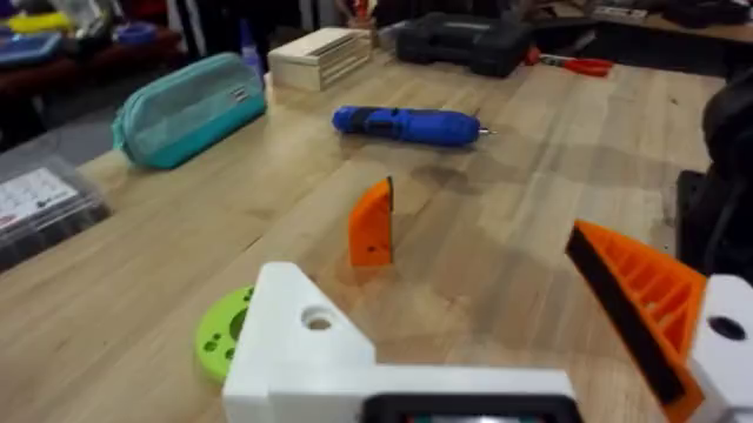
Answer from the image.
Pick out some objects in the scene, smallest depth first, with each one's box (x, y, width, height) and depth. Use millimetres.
1. green plastic disc: [194, 287, 59, 96]; 335 mm
2. orange plastic part: [348, 177, 45, 90]; 399 mm
3. clear plastic box: [0, 152, 109, 121]; 456 mm
4. blue electric screwdriver: [333, 106, 156, 41]; 568 mm
5. teal pencil case: [112, 53, 154, 116]; 569 mm
6. wooden box: [268, 27, 103, 63]; 735 mm
7. purple bottle: [240, 19, 26, 70]; 737 mm
8. black tool case: [397, 13, 135, 65]; 766 mm
9. red pliers: [526, 47, 88, 31]; 797 mm
10. orange plastic part: [524, 46, 17, 20]; 843 mm

